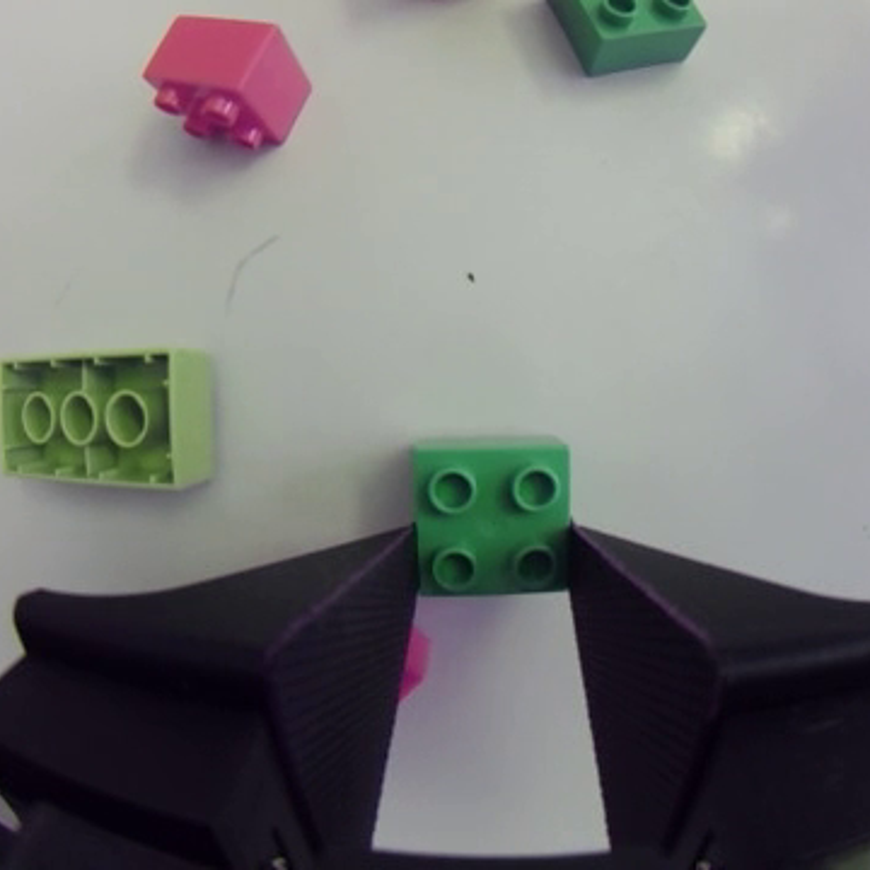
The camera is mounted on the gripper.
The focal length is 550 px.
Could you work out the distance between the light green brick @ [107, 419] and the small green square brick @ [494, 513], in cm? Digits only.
9
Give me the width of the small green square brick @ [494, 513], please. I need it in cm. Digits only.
3
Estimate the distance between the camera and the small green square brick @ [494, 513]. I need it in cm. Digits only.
11
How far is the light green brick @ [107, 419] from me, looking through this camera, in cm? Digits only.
10
